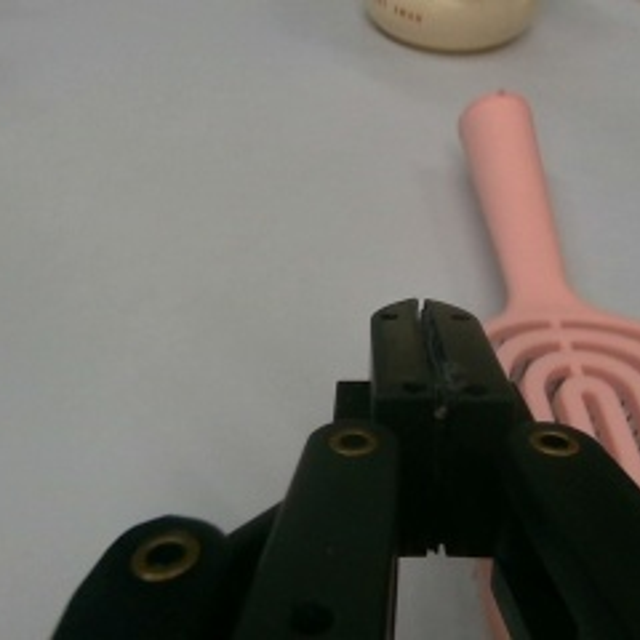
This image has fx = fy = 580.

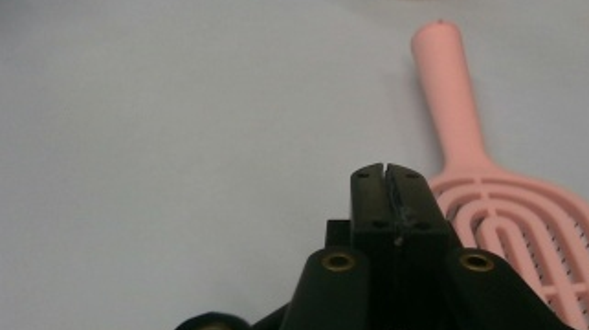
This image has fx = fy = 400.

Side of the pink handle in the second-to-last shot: right.
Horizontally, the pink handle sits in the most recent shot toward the right.
